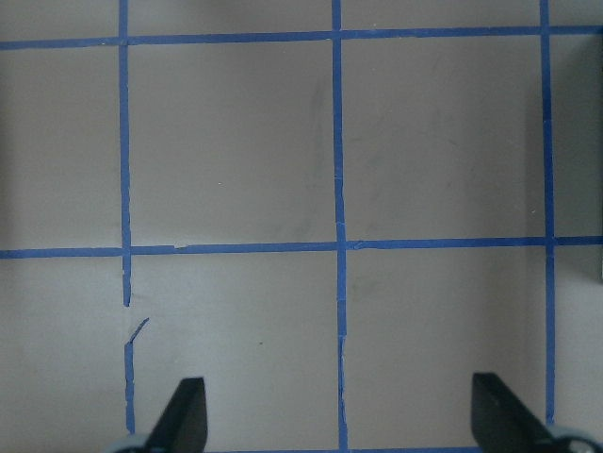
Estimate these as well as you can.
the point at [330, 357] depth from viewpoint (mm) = 503
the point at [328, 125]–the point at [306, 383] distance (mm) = 297
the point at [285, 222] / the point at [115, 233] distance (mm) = 196
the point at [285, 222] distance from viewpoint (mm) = 500
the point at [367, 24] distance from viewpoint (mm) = 495
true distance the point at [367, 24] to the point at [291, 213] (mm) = 232
